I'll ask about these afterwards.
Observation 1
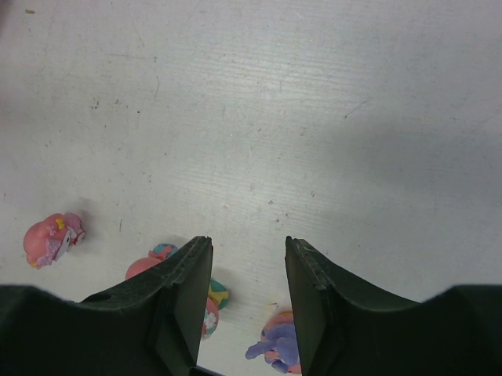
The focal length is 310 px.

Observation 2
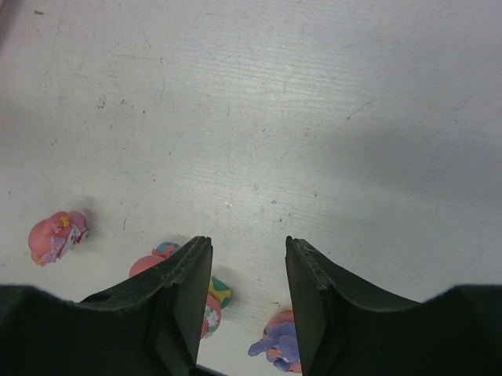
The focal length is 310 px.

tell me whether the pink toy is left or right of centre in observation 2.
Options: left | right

left

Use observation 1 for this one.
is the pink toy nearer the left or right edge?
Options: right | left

left

